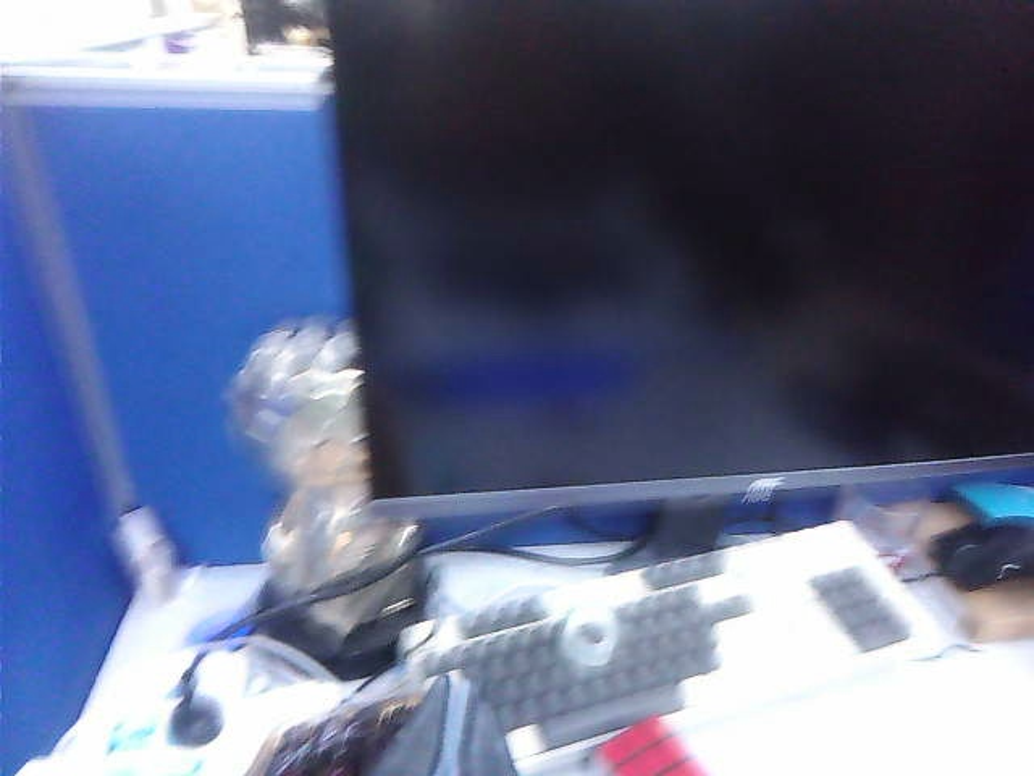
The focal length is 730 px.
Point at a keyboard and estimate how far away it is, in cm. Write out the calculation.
Location: (698, 637)
Edge pixels: (655, 566), (690, 720)
Size in the image = √((690 − 655)² + (720 − 566)²) = 158 px
Physical size ≈ 13.0 cm
Distance from the camera = focal length × physical size / size in the image = 730 × 13.0 / 158 = 60.1 cm
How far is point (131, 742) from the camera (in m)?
0.517
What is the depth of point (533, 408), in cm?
49.9
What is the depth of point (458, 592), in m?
0.681
